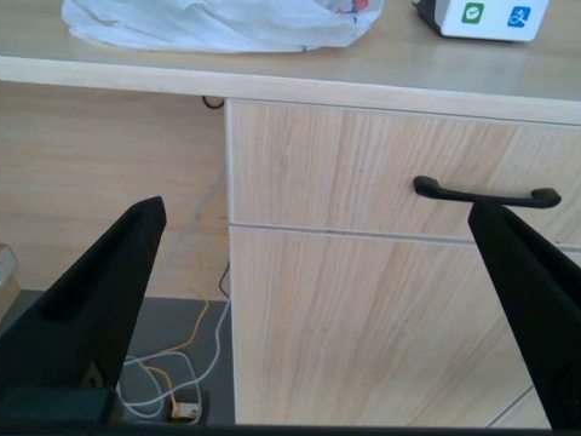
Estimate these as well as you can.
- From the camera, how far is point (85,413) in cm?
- roughly 6.2 cm
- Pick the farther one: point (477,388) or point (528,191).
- point (477,388)
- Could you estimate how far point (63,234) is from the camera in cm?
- roughly 109.1 cm
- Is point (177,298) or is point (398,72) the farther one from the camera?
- point (177,298)
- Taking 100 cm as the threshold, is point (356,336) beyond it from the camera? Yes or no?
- no
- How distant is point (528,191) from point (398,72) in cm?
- roughly 15.5 cm
